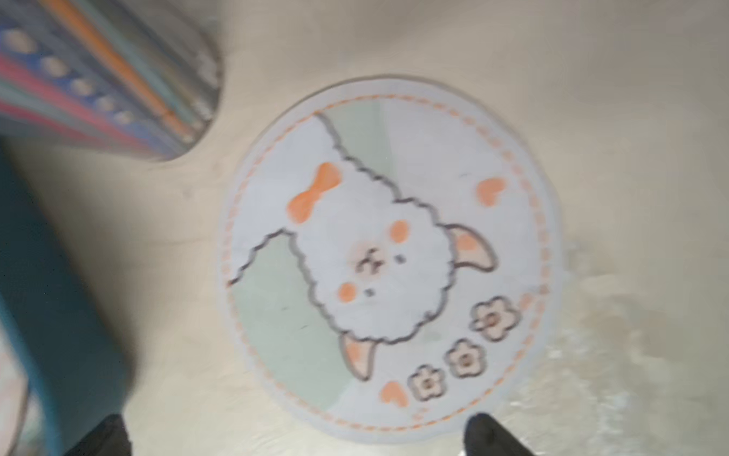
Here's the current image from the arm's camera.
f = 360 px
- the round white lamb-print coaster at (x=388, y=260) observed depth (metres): 0.202
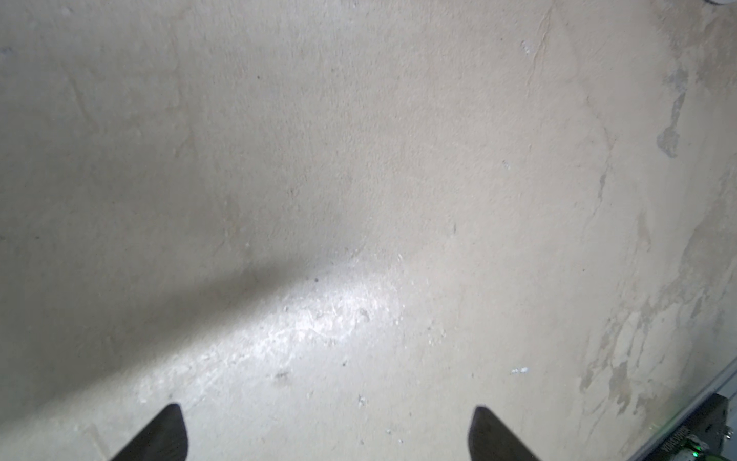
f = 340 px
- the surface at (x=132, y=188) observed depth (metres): 0.098
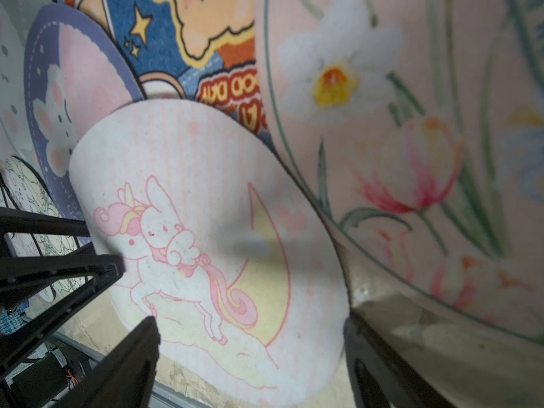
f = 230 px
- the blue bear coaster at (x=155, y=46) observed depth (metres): 0.102
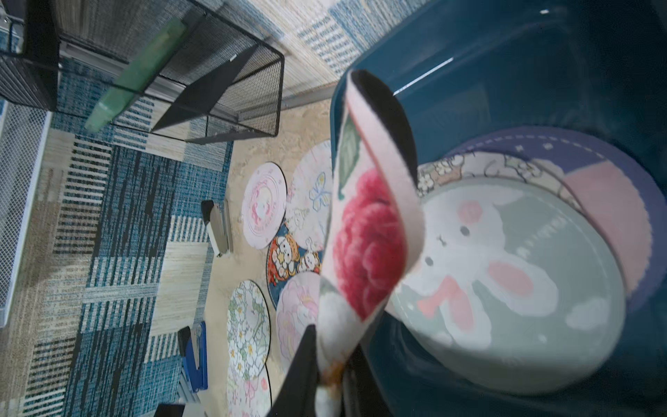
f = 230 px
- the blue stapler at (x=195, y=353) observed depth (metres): 0.615
